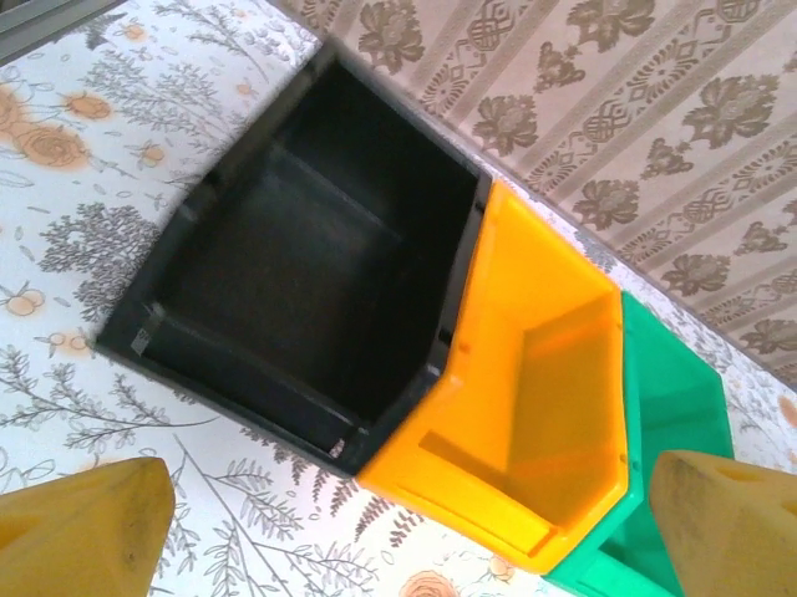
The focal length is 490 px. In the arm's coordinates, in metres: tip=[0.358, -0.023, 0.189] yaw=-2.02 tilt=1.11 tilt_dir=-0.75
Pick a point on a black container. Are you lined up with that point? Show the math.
Black container: pixel (294, 297)
Where the gripper would land if lowered straight down: (217, 554)
Gap right in the picture ≈ 0.004 m
Gap up in the picture ≈ 0.111 m
Picture right, in the arm's axes = (cos(yaw), sin(yaw)) = (cos(-2.02), sin(-2.02)) = (-0.434, -0.901)
Picture up, in the arm's axes = (-sin(yaw), cos(yaw)) = (0.901, -0.434)
Move = gap right * picture right + gap up * picture up = 0.004 * (-0.434, -0.901) + 0.111 * (0.901, -0.434) = (0.098, -0.052) m
Goal = tip + move = (0.358, -0.023) + (0.098, -0.052) = (0.456, -0.075) m
Distance to move = sqrt(0.098^2 + (-0.052)^2) = 0.111 m
Lined up (within 0.02 m)? 0.111 >= 0.02, so no
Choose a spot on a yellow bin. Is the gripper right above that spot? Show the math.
Yellow bin: pixel (511, 453)
Where the gripper would land if lowered straight down: (217, 554)
Gap right in the picture ≈ 0.160 m
Gap up in the picture ≈ 0.060 m
Picture right, in the arm's axes = (cos(yaw), sin(yaw)) = (cos(-2.02), sin(-2.02)) = (-0.434, -0.901)
Picture up, in the arm's axes = (-sin(yaw), cos(yaw)) = (0.901, -0.434)
Move = gap right * picture right + gap up * picture up = 0.160 * (-0.434, -0.901) + 0.060 * (0.901, -0.434) = (-0.015, -0.170) m
Goal = tip + move = (0.358, -0.023) + (-0.015, -0.170) = (0.343, -0.193) m
Distance to move = sqrt((-0.015)^2 + (-0.170)^2) = 0.171 m
Lined up (within 0.02 m)? 0.171 >= 0.02, so no
